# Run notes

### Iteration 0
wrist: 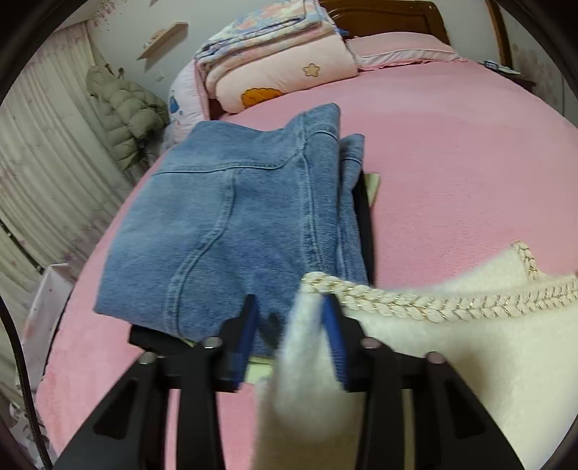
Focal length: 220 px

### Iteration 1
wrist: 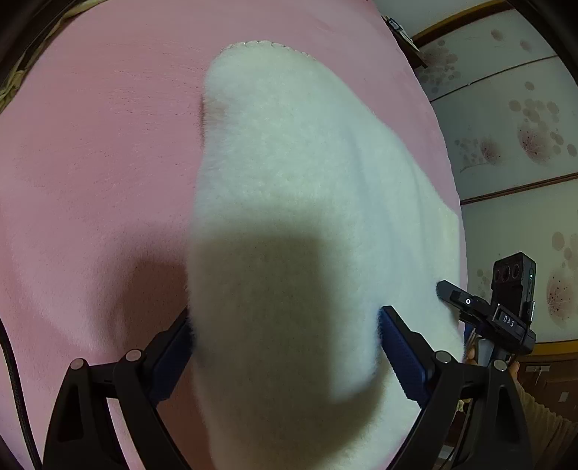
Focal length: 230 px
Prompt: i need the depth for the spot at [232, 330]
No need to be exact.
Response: 3 in.

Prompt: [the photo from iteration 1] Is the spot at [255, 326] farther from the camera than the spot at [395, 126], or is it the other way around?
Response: The spot at [395, 126].

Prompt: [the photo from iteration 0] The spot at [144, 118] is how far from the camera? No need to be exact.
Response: 42 in.

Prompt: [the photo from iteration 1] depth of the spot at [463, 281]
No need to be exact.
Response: 15 in.

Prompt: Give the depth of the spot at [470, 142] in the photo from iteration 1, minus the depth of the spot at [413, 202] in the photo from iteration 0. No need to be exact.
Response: 26 in.

